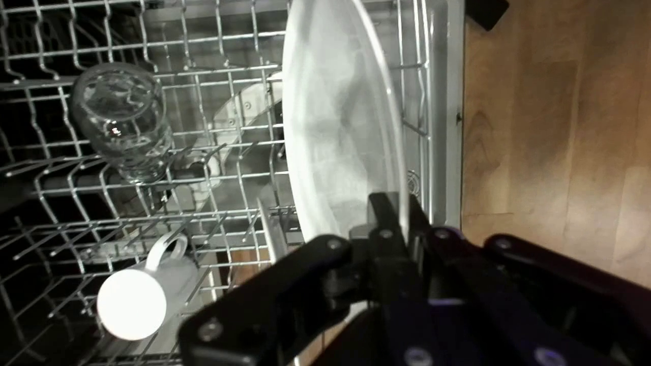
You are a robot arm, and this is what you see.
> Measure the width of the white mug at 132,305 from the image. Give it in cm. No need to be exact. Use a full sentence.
To fit around the white mug at 132,305, the fingers should spread 8cm.
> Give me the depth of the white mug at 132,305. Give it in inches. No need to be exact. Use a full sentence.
Along the camera's viewing axis, the white mug at 132,305 is 17in out.
